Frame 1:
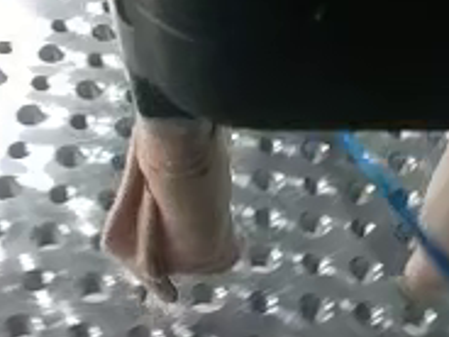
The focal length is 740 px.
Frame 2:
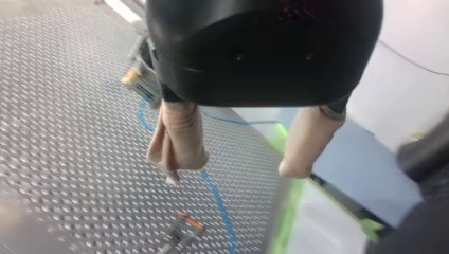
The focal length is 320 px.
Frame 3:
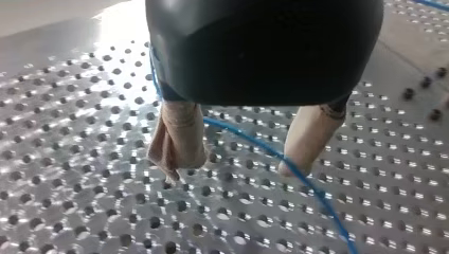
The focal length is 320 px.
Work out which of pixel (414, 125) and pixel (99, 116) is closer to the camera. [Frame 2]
Pixel (99, 116)
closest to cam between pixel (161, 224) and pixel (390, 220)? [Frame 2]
Pixel (161, 224)
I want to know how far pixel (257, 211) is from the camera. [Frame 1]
0.209 m
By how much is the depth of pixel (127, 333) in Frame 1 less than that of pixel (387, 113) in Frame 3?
0.109 m
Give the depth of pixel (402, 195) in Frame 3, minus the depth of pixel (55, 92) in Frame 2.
-0.400 m
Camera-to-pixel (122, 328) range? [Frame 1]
0.181 m
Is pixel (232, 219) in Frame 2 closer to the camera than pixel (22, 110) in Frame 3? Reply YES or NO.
NO
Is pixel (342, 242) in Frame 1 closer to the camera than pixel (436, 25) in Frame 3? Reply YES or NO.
YES
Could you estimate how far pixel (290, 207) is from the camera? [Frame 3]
0.224 m
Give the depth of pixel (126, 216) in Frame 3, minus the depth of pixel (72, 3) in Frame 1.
-0.053 m
